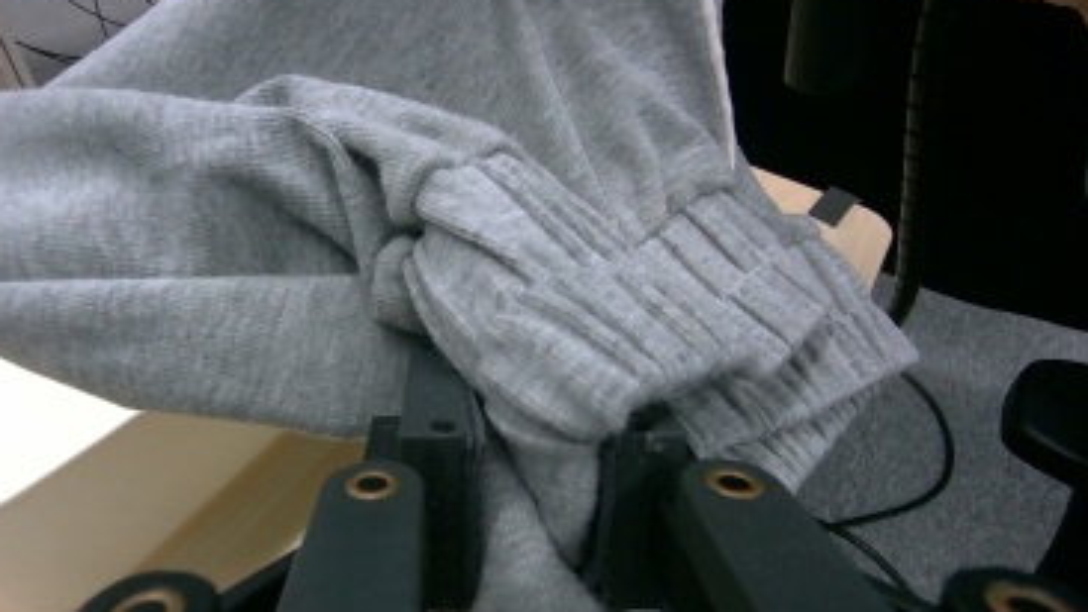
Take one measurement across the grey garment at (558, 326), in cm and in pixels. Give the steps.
Actual size ≈ 17.4 cm
Edges: (108, 49), (804, 477)
Size in pixels = √((804 − 108)² + (477 − 49)²) = 817 px
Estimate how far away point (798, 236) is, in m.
0.14
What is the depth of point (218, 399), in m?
0.11
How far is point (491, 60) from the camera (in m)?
0.16
